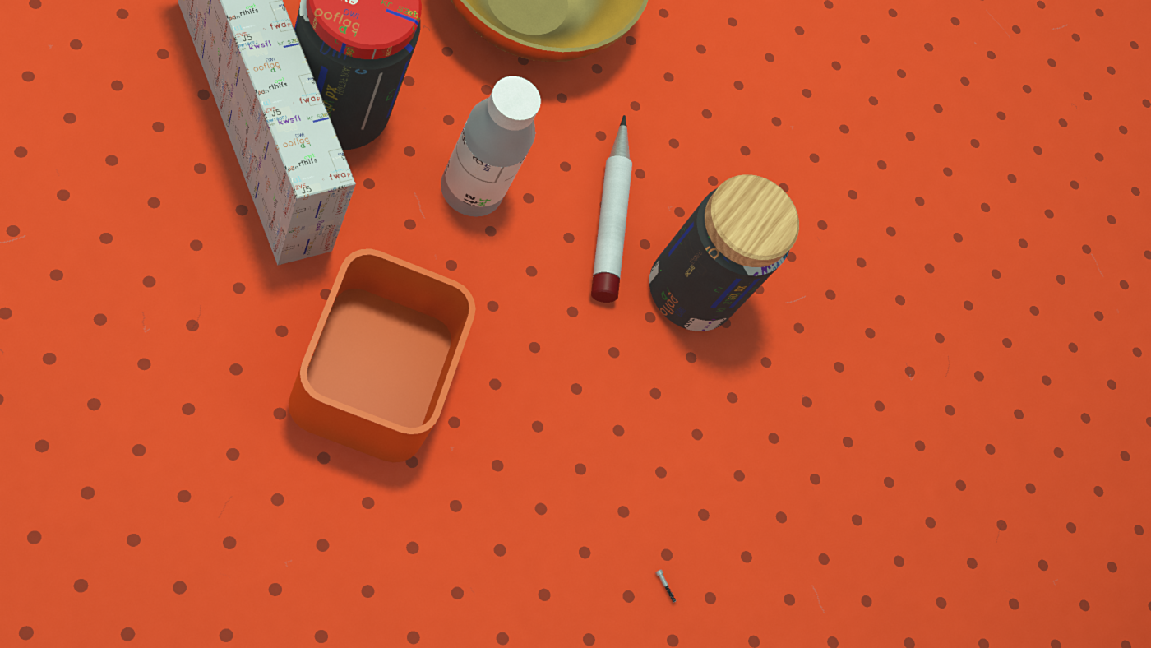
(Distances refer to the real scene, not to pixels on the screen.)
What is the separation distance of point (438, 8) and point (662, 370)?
0.299 m

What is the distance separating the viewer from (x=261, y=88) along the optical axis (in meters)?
0.941

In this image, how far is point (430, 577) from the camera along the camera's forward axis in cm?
95.5

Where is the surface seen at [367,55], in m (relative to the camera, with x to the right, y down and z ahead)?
(-0.123, -0.159, 0.942)

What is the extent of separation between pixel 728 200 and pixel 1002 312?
0.284 meters

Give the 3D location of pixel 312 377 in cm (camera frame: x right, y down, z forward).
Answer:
(-16.1, 3.3, 97.9)

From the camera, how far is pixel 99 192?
0.989 m

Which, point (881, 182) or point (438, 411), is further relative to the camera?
point (881, 182)

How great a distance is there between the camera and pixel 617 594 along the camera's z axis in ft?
3.232

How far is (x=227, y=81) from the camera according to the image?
993 millimetres

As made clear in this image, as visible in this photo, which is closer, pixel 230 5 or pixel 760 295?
pixel 230 5

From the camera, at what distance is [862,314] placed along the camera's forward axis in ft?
3.659

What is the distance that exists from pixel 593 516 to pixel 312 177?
0.273 metres

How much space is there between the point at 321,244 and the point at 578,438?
203 millimetres

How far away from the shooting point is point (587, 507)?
39.42 inches

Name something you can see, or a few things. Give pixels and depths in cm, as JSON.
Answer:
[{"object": "bin", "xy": [382, 356], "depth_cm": 99.8}, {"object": "marker", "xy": [612, 219], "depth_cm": 106.6}]

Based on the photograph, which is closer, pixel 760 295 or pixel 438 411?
pixel 438 411

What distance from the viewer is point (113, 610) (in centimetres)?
89.6
